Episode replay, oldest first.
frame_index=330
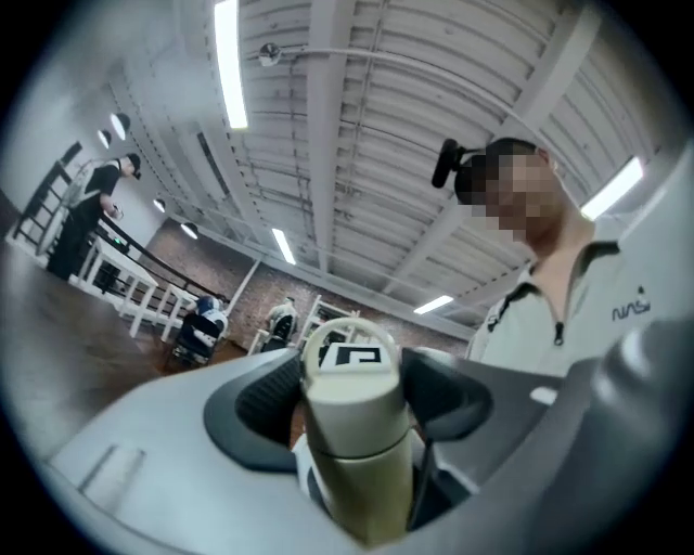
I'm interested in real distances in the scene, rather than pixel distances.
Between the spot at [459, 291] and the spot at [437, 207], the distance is 7 ft.
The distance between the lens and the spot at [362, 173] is 6 ft.
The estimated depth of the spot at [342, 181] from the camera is 6 ft.
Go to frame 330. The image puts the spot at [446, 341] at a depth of 13 ft.
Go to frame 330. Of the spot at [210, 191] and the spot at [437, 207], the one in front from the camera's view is the spot at [437, 207].
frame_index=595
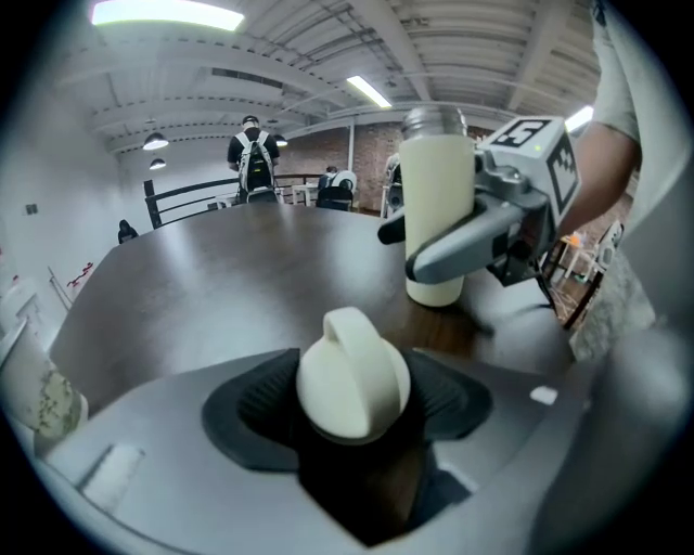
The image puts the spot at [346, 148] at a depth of 12 ft.
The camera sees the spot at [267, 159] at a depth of 4 ft.
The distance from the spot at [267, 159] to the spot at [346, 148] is 11 ft.
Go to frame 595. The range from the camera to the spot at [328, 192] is 6 ft.
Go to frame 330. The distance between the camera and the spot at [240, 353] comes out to 10 ft.
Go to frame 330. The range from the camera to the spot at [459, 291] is 10 ft.
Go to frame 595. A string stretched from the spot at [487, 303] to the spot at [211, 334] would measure 1 ft.
